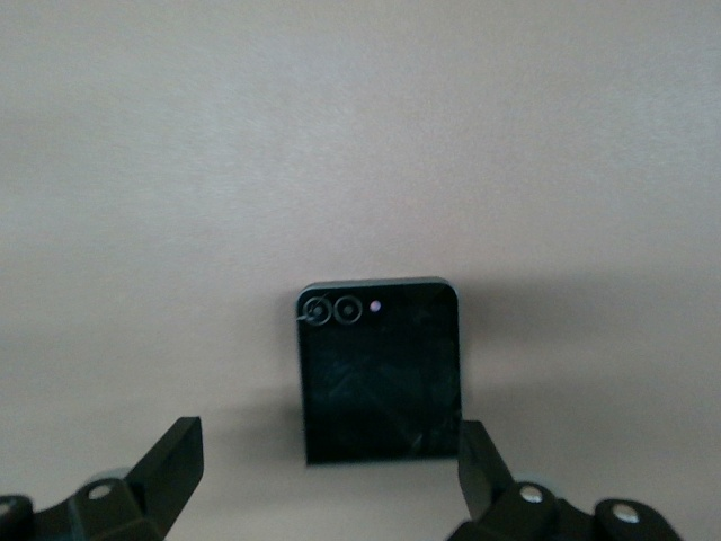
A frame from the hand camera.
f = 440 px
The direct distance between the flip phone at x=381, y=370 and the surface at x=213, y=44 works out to 0.165 m.
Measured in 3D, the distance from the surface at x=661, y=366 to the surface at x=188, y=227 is 0.232 m.
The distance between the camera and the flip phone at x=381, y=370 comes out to 0.196 m.
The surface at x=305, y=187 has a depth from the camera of 0.200 m.
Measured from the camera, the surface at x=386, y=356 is 0.195 m away.
